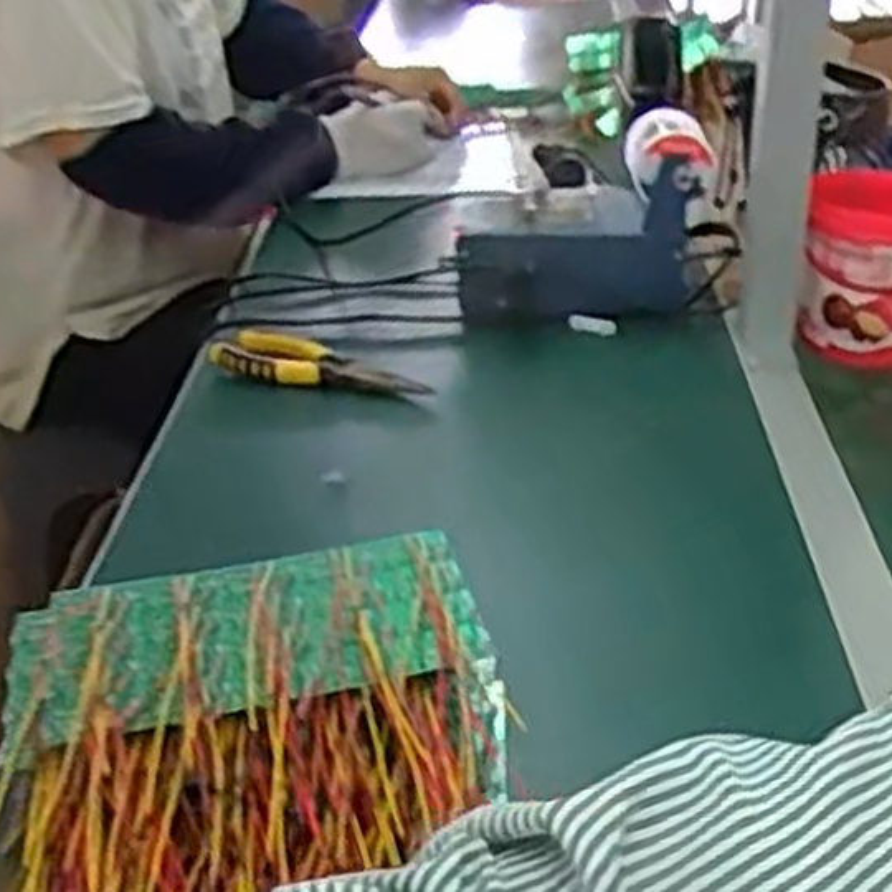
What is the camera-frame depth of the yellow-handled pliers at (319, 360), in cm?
94.8
